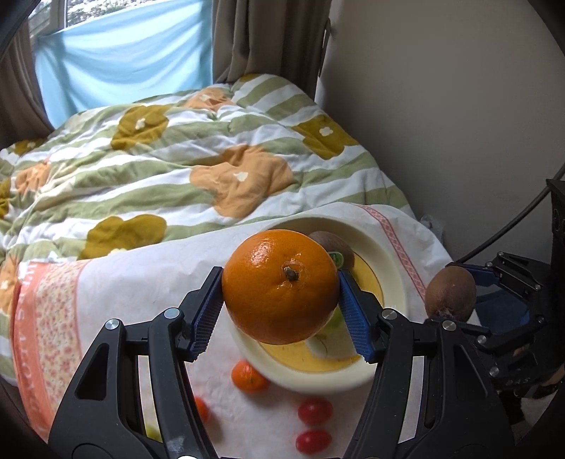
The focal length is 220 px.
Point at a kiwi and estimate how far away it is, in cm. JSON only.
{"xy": [338, 249], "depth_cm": 22.0}
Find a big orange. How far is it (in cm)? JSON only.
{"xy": [279, 279], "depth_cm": 8.6}
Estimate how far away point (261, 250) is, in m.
0.095
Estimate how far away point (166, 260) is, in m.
0.236
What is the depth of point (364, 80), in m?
0.820
